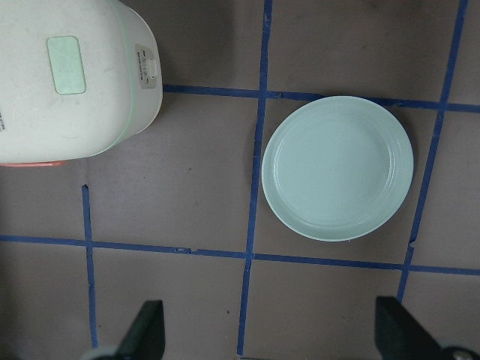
- Current distance from fingertips to the lid at pixel (65, 95)? I need it in inches. A rough figure will do. Digits only.
= 10
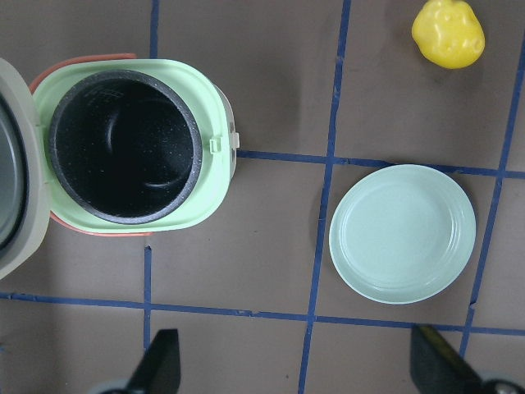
- Current distance from fingertips to the lid at pixel (28, 222)? I need it in inches. A rough figure will do. Digits only.
= 11
